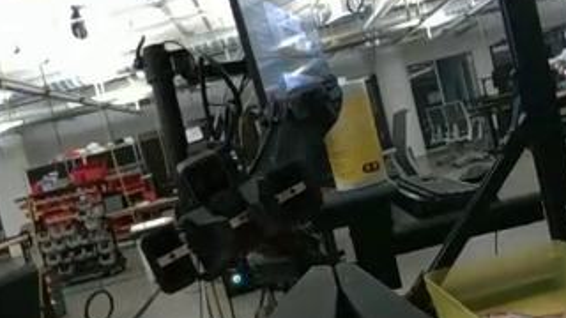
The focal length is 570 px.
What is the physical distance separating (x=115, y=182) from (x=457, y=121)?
121.71 inches

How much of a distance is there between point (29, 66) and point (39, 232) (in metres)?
1.471

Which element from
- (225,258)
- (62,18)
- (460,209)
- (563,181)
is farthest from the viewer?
(62,18)

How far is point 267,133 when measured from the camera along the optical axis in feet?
2.667

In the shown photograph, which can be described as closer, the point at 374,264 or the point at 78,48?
the point at 374,264

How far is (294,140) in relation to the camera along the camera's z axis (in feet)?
2.691

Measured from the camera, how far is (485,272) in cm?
76.8

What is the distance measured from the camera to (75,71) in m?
5.156

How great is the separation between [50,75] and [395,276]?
471.2cm

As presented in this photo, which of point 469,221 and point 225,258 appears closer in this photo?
point 225,258

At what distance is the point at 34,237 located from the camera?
499.4cm

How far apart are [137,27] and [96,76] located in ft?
1.906

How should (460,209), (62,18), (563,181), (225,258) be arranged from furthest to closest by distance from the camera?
(62,18), (460,209), (563,181), (225,258)

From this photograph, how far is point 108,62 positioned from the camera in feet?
16.902

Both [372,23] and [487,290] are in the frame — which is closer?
[487,290]

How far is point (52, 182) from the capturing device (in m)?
5.128

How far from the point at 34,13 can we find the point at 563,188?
16.055 ft

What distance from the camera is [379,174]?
1198 millimetres

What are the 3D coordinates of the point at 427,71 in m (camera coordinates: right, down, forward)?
(1.254, -0.758, 5.025)

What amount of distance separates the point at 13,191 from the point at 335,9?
329.5 cm

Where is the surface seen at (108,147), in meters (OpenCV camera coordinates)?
(-1.581, -0.100, 5.206)

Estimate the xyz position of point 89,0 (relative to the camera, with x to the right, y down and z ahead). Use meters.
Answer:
(-1.646, -1.341, 4.918)

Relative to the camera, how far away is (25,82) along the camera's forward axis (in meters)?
5.110
